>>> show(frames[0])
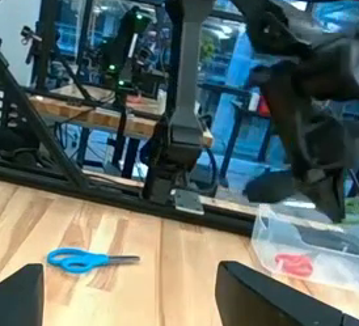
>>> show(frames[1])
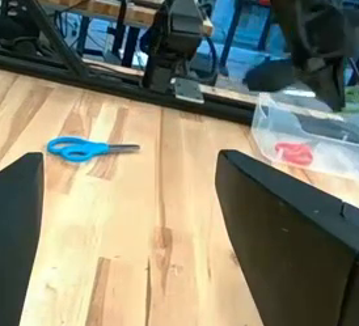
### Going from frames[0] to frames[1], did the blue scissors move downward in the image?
no

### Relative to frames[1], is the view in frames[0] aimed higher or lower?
higher

